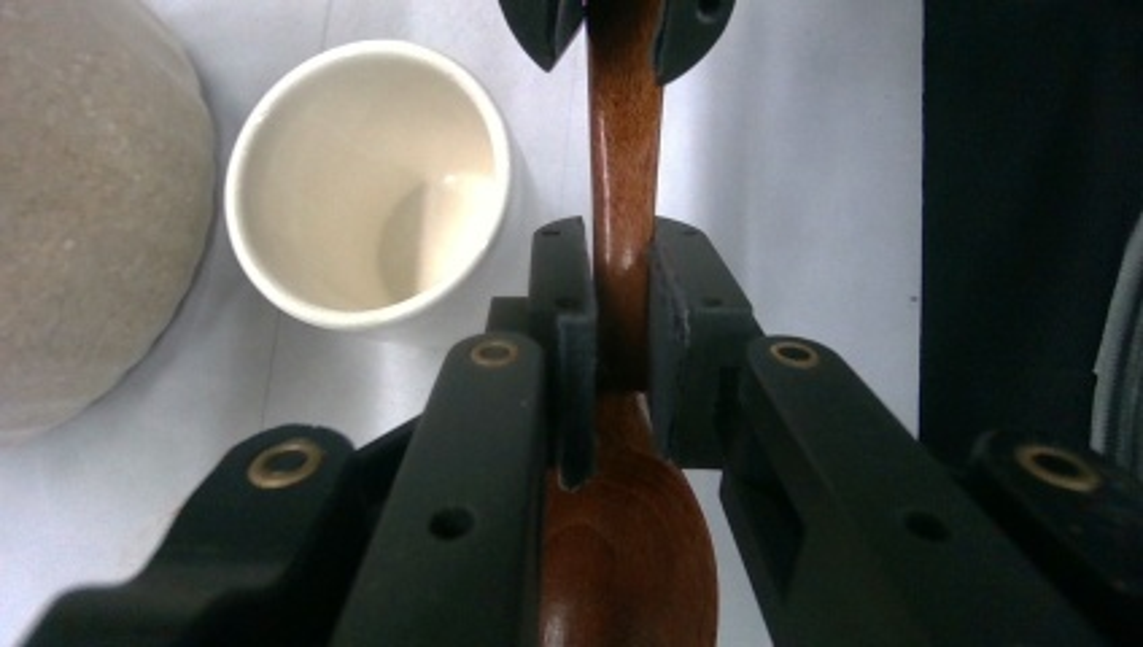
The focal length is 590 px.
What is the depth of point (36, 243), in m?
0.132
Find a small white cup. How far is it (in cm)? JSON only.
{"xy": [370, 168], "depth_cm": 16.3}
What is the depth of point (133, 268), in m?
0.158
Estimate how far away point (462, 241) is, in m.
0.189
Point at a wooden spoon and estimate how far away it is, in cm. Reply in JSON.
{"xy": [637, 586], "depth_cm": 10.0}
